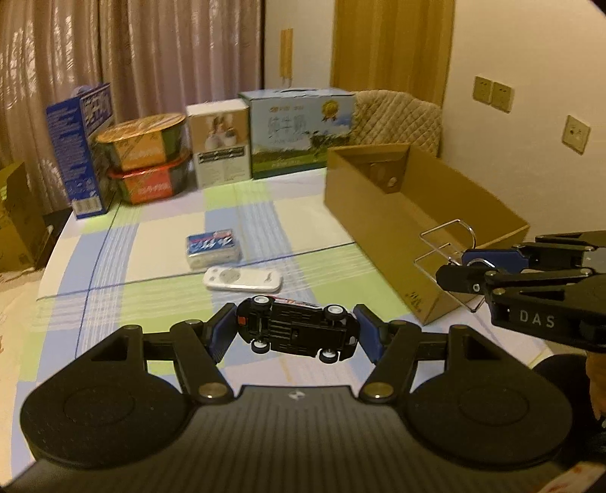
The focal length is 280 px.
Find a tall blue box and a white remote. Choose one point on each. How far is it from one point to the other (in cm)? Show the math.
Tall blue box: pixel (74, 120), depth ≈ 39.2 cm
White remote: pixel (217, 278), depth ≈ 40.6 cm
Offset in the image plane ≈ 43.4 cm
Depth offset = 40.6 − 39.2 = 1.4 cm
Straight-line distance = √(offset in the image plane² + depth offset²) = √(43.4² + 1.4²) = 43.4 cm
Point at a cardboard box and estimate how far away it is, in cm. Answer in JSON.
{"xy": [392, 175], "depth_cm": 60.4}
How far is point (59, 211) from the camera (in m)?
1.270
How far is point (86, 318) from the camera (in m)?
0.329
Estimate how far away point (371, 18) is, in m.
0.632
